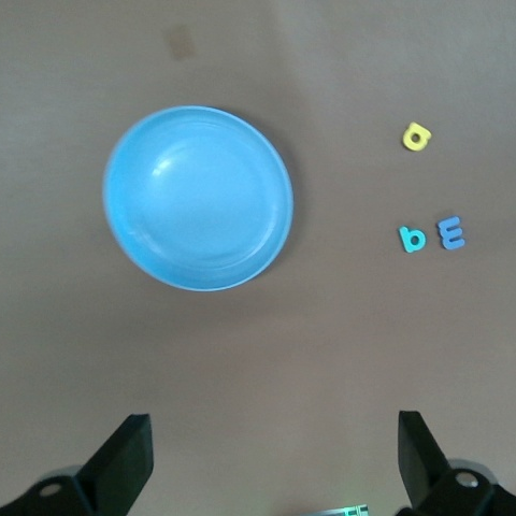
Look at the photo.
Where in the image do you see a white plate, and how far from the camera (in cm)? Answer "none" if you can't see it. none
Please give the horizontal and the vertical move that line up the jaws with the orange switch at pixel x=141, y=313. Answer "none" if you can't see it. none
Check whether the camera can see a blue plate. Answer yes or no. yes
